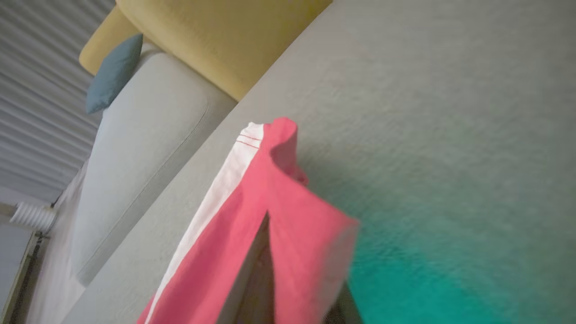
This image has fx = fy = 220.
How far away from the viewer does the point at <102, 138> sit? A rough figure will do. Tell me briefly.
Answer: Its depth is about 31 in.
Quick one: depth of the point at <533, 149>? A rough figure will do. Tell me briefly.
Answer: The depth is 4 in.
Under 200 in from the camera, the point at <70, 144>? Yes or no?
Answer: Yes
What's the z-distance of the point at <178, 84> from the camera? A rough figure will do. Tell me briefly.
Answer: Maybe 24 in.
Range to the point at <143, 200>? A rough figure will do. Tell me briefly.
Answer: 18 in or so.
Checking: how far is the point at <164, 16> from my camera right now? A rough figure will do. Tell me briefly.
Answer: Maybe 13 in.
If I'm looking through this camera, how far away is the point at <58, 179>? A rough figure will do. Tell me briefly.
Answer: Around 116 in.
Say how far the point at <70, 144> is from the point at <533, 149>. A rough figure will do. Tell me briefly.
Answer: 161 in
